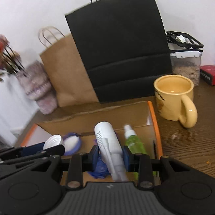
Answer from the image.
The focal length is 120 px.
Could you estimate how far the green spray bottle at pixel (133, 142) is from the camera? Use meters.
Approximately 0.219 meters.
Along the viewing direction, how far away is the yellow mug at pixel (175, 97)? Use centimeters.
Approximately 22.0 centimeters.
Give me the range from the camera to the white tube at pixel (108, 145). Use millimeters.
Approximately 131 millimeters.
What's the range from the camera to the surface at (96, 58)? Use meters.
Approximately 0.339 meters.
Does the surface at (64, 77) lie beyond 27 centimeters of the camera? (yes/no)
Yes.
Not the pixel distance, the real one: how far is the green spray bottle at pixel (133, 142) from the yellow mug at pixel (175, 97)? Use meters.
Approximately 0.122 meters.
